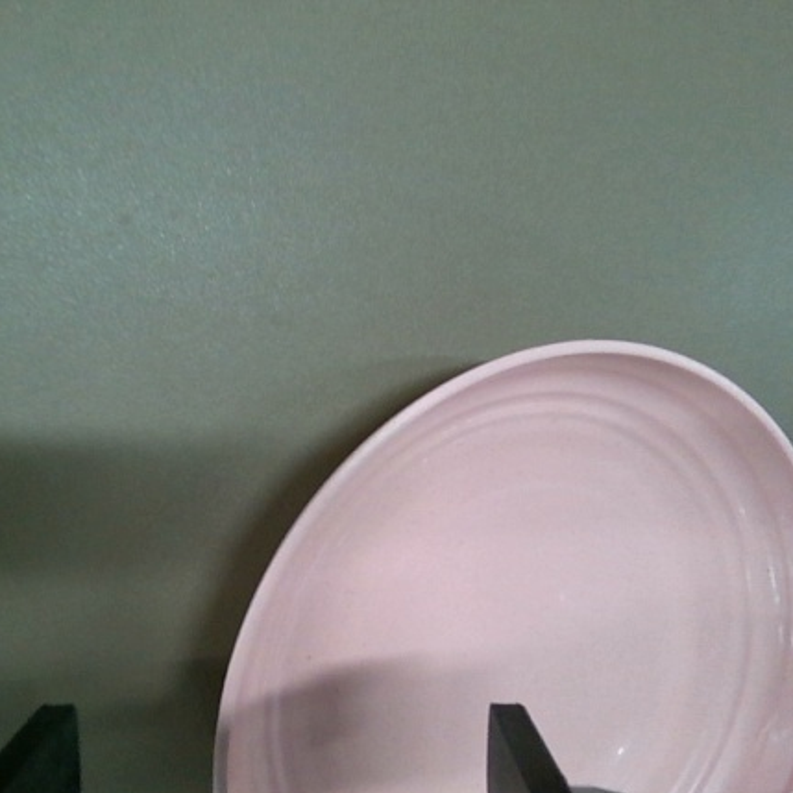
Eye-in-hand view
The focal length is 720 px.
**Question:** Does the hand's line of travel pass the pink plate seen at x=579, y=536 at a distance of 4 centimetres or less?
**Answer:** Nope

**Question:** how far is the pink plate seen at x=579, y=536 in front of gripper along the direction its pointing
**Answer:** 2.0 inches

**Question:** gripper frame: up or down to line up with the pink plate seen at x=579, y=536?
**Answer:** Up

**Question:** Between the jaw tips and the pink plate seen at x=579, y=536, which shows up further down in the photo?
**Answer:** The jaw tips

